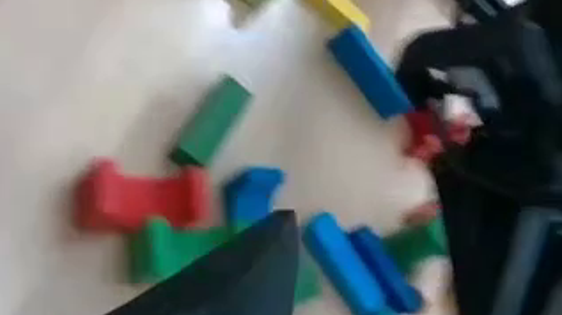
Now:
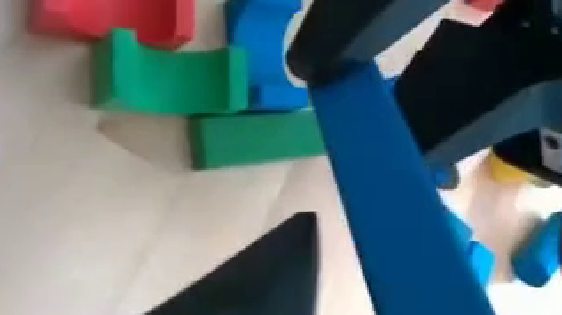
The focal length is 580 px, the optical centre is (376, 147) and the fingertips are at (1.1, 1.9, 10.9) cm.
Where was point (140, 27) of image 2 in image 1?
[166, 213]
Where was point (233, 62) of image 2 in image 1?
[236, 234]
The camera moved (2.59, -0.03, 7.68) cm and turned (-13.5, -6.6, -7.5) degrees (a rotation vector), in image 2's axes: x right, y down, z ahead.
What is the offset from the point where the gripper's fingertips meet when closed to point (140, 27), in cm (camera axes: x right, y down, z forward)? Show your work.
Same point in image 1: (166, 213)
Lens distortion: small
Corrected for the turn = (166, 213) rotated by (13.5, 6.6, 7.5) degrees = (240, 53)
Parallax in x = 240 - 140 = 100 px
Pixels from centre = 240 - 376 = -136 px
Depth = (focal length * move right - pixels from centre * move ahead) / parallax = (580 * 2.59 - (-136) * 7.68) / 100 = (1502.2 - (-1044.48)) / 100 = 2546.68 / 100 = 25.5 cm
Right of the camera = (x - centre x) * depth / focal length = (140 - 376) * 25.5 / 580 = -10.4 cm
Down from the camera = (y - centre y) * depth / focal length = (27 - 147) * 25.5 / 580 = -5.3 cm
From the fingertips = (right, down, depth) - fingertips = (-10.4, -5.3, 25.5) - (1.1, 1.9, 10.9) = (-11.5, -7.2, 14.6) cm
Between the fingers? no
